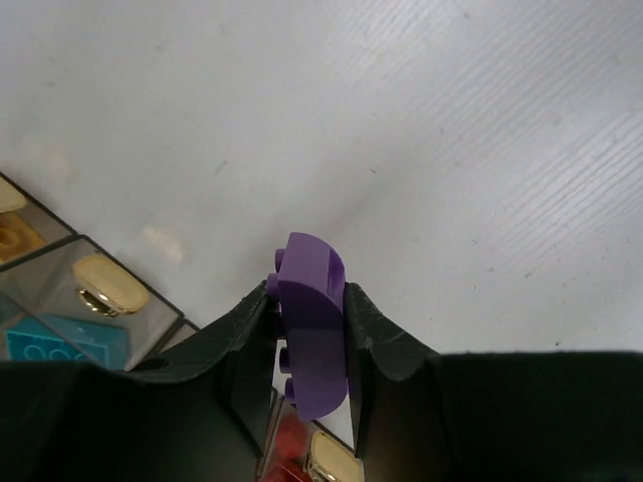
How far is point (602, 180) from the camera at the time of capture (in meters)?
0.195

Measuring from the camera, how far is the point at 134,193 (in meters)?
0.222

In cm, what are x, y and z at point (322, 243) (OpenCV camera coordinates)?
(-0.1, -0.1, 14.1)

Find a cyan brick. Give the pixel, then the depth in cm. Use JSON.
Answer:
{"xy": [60, 342], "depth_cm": 23.2}

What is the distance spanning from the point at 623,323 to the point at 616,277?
0.030 metres

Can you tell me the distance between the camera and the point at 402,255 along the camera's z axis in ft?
0.716

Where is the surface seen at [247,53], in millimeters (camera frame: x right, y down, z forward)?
(-38, -95, 191)

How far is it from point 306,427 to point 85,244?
0.175 metres

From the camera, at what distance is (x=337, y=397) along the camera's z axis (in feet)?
0.465

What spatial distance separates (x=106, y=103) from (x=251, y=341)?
180 millimetres

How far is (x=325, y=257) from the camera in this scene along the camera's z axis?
134 mm

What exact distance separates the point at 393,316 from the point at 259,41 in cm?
16.4

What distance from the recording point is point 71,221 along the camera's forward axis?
0.232 m

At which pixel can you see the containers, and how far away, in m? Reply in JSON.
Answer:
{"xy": [111, 284], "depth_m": 0.201}

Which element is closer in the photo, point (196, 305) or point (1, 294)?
point (1, 294)

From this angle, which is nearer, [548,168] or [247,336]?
[247,336]

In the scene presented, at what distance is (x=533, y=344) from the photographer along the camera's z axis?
0.751 ft

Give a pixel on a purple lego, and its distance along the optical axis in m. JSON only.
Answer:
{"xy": [312, 321], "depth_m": 0.125}

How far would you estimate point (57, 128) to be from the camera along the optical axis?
21.3 centimetres

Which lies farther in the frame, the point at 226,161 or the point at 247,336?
the point at 226,161
